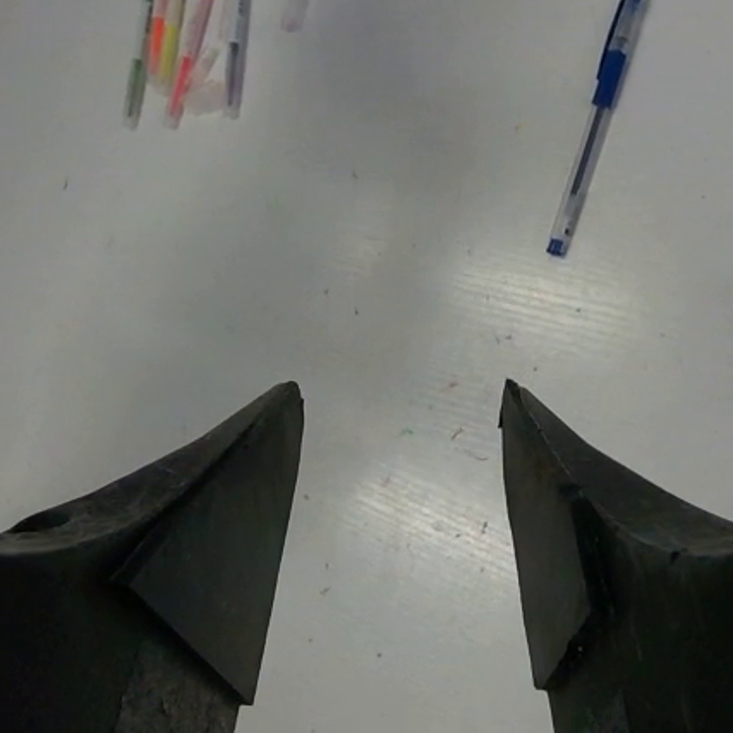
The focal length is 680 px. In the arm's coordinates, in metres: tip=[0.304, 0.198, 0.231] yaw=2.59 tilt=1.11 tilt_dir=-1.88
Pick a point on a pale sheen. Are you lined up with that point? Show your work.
Pale sheen: at (520, 278)
Spot straight below the gripper: (606, 424)
Error right in the image ≈ -0.042 m
Error up in the image ≈ 0.080 m
Image right, in the arm's axes = (cos(yaw), sin(yaw)) = (cos(2.59), sin(2.59)) = (-0.852, 0.524)
Image up, in the arm's axes = (-sin(yaw), cos(yaw)) = (-0.524, -0.852)
Move = error right × image right + error up × image up = -0.042 × (-0.852, 0.524) + 0.080 × (-0.524, -0.852) = (-0.006, -0.090) m
Target = tip + move = (0.304, 0.198) + (-0.006, -0.090) = (0.298, 0.108) m
Distance to move = √((-0.006)² + (-0.090)²) = 0.090 m
Lined up (within 0.02 m)? 0.090 ≥ 0.02, so no
